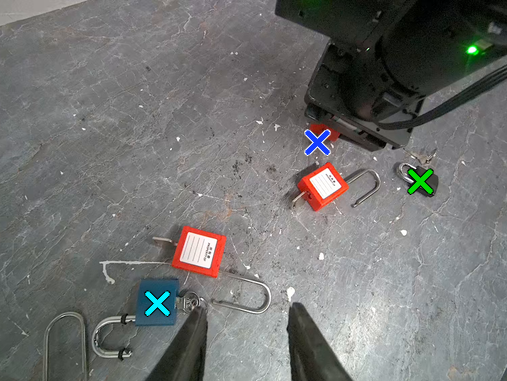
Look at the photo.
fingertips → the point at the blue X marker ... 26.4 cm
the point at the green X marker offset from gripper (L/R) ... right: 22.9 cm
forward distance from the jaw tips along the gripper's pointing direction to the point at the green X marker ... 20.5 cm
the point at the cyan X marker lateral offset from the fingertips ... left: 8.1 cm
